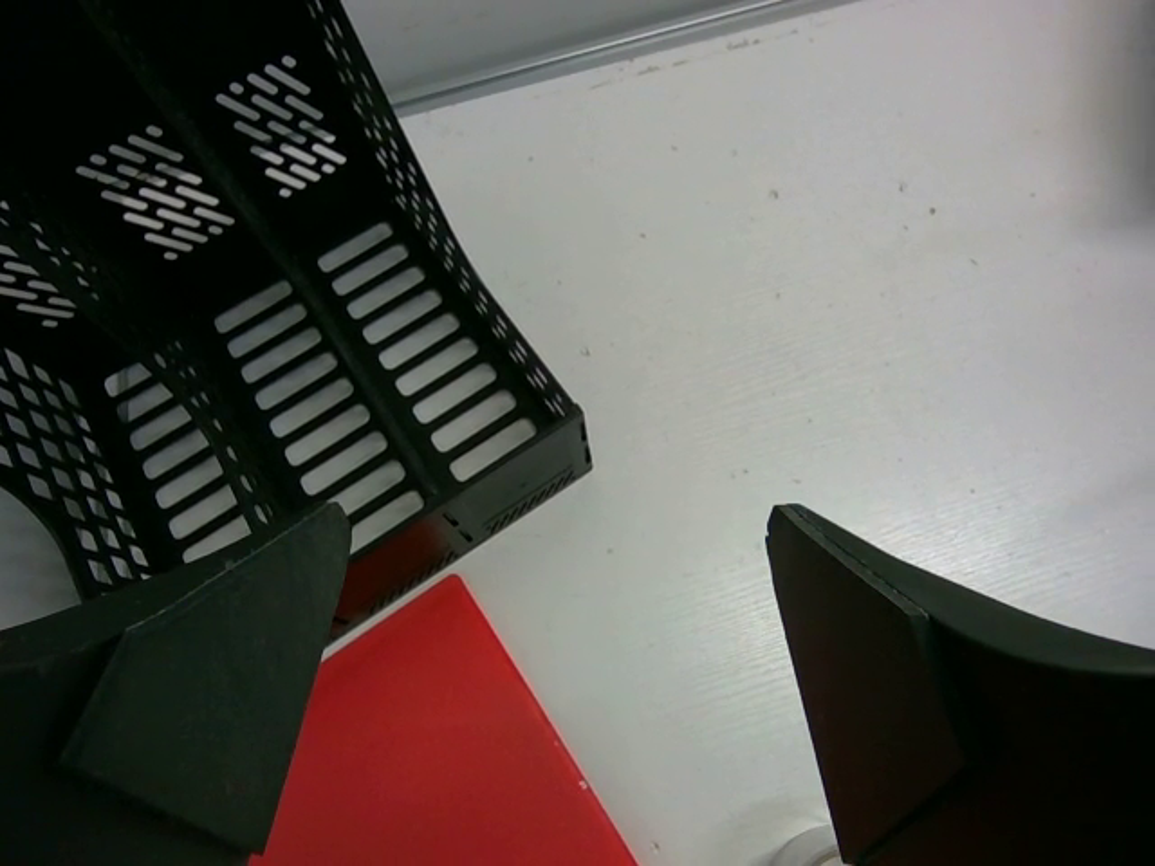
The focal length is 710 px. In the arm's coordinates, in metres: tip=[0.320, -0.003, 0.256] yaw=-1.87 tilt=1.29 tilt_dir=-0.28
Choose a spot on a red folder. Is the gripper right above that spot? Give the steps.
Red folder: pixel (430, 762)
Where the gripper would land: (605, 658)
Offset right in the picture ≈ -0.092 m
Offset up in the picture ≈ -0.051 m
Picture right, in the arm's axes = (cos(yaw), sin(yaw)) = (cos(-1.87), sin(-1.87)) = (-0.295, -0.956)
Picture up, in the arm's axes = (-sin(yaw), cos(yaw)) = (0.956, -0.295)
Move = offset right × picture right + offset up × picture up = -0.092 × (-0.295, -0.956) + (-0.051) × (0.956, -0.295) = (-0.022, 0.103) m
New position = tip + move = (0.320, -0.003) + (-0.022, 0.103) = (0.298, 0.100) m
Distance to move = √((-0.022)² + 0.103²) = 0.105 m
Lined up (within 0.02 m)? 0.105 ≥ 0.02, so no
